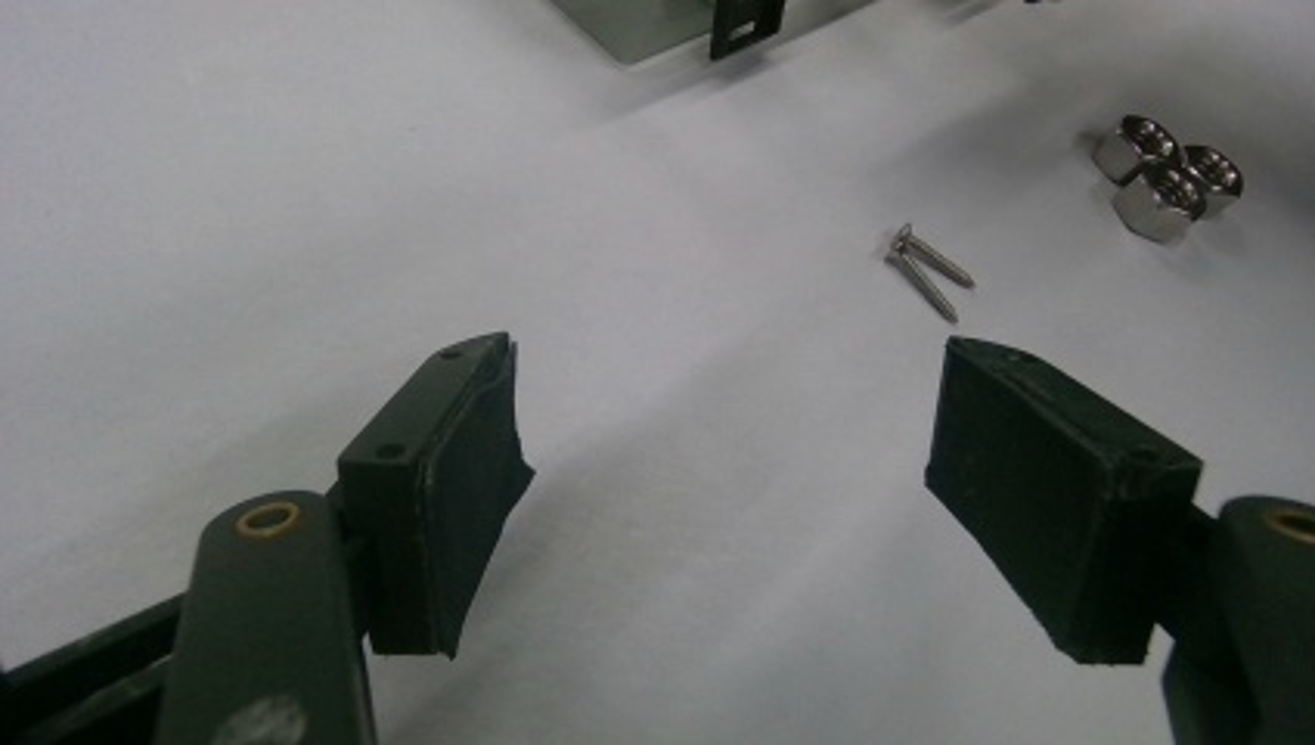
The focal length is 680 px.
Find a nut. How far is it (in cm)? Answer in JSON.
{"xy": [1139, 147], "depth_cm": 20.9}
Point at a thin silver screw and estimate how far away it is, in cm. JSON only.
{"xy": [916, 243], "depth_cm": 17.7}
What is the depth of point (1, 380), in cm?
11.4
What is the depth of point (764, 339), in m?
0.155
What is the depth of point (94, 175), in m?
0.136
